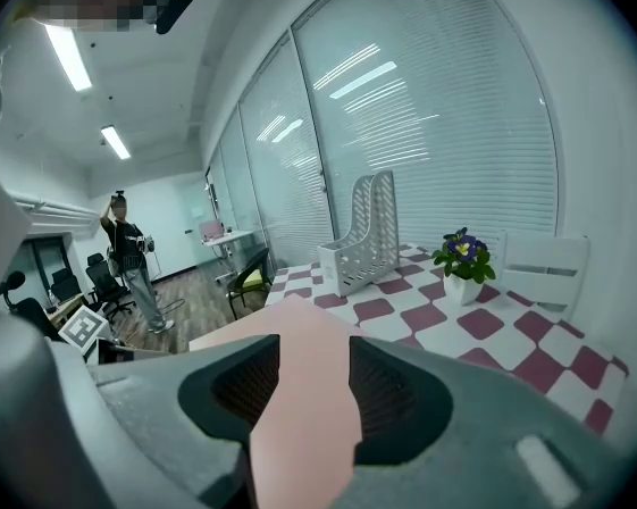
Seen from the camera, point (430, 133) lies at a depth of 51.7 cm.
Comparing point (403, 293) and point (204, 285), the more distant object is point (204, 285).
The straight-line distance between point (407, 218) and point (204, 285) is 364.6 cm.
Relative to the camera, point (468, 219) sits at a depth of 53.1 cm.
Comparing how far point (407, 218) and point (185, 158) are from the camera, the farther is point (185, 158).
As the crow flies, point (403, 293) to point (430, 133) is 62.1 cm.
